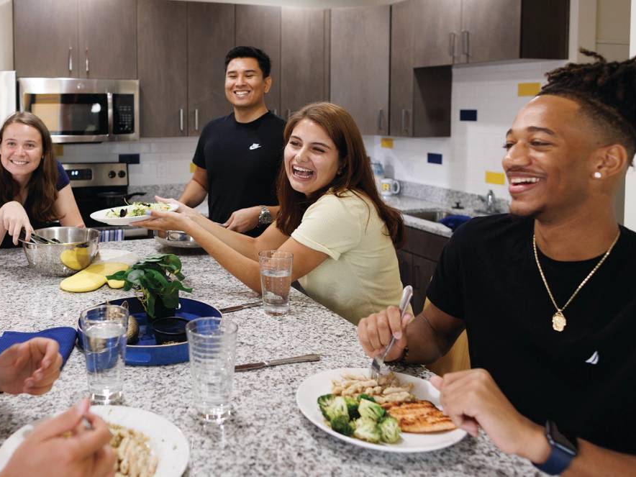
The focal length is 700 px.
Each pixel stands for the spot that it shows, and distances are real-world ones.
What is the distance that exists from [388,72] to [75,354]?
11.8 feet

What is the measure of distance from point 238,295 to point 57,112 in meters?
2.81

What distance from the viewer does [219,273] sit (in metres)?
2.47

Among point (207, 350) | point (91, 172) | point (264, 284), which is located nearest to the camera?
point (207, 350)

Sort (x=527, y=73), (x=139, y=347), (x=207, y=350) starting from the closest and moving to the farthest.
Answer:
1. (x=207, y=350)
2. (x=139, y=347)
3. (x=527, y=73)

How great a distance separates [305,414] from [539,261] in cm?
60

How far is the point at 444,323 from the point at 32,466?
1.07 m

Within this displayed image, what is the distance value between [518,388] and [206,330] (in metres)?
0.65

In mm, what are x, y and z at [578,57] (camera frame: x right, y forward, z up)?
(1385, 3767, 960)

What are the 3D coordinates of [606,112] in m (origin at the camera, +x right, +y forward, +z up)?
(0.55, 1.37, 0.24)

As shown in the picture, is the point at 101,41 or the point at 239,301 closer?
the point at 239,301

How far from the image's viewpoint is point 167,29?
4667mm

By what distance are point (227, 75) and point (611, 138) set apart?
8.23 ft

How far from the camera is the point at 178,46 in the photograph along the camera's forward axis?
471 cm

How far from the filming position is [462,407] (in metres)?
1.15

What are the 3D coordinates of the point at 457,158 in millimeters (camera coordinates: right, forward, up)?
(928, 4712, 532)

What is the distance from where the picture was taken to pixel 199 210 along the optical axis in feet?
15.8

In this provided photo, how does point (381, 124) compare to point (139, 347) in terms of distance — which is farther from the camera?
point (381, 124)

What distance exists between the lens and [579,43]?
3763 mm

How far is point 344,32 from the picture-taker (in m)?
4.99

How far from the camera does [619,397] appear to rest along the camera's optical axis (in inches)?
51.1

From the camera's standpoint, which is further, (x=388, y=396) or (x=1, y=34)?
(x=1, y=34)

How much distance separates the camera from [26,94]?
14.1 ft
